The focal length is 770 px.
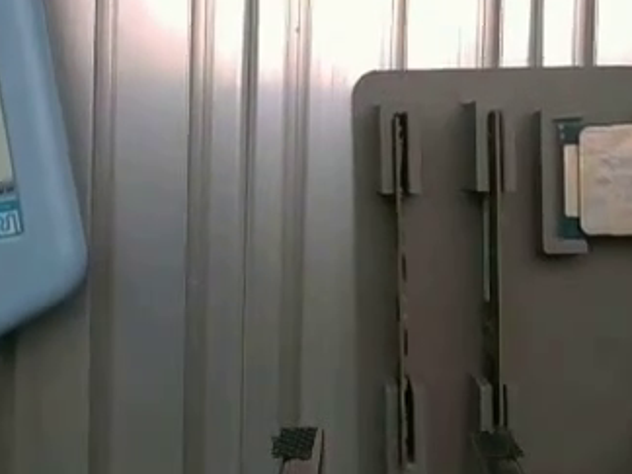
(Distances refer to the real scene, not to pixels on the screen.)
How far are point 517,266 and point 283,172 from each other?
4.07 inches

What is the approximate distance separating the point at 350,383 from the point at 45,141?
0.505 feet

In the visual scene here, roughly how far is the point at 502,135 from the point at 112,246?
163 mm

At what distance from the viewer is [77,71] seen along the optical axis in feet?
1.032

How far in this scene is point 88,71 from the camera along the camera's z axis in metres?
0.315

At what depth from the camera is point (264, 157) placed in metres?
0.318

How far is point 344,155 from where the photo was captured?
12.46 inches

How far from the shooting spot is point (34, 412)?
32.7 centimetres

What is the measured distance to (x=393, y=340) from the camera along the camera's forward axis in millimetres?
317

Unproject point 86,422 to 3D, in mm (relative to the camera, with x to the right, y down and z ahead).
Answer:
(-95, 76, 326)

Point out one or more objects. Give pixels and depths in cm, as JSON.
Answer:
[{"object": "silver processor chip", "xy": [631, 182], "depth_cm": 29.6}]

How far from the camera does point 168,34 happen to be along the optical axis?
31.4cm

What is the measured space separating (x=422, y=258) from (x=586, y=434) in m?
0.100

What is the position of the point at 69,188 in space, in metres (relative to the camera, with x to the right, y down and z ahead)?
(-0.092, -0.019, 0.290)

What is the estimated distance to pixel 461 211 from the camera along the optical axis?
31.1 cm
